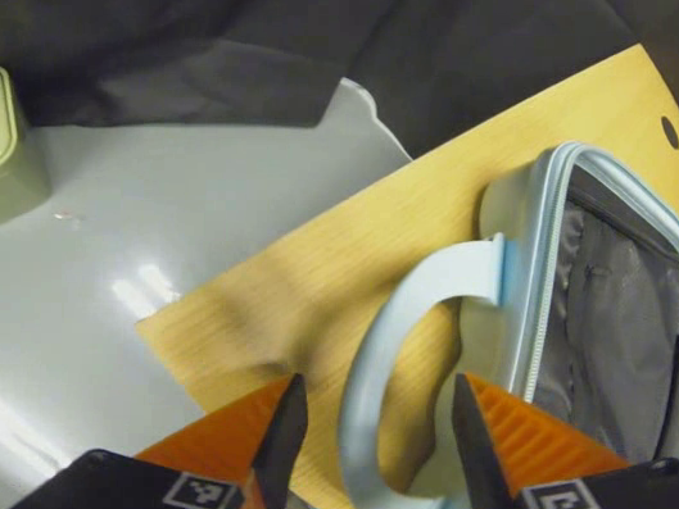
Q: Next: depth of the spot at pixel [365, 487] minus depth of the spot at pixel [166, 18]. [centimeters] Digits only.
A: -34.1
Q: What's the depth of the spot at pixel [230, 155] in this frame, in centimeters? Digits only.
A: 94.7
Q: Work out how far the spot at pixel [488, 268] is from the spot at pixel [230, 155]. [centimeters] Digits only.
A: 87.5
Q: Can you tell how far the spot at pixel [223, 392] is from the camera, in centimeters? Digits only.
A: 17.0
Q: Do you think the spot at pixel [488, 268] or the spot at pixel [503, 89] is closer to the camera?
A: spot at pixel [488, 268]
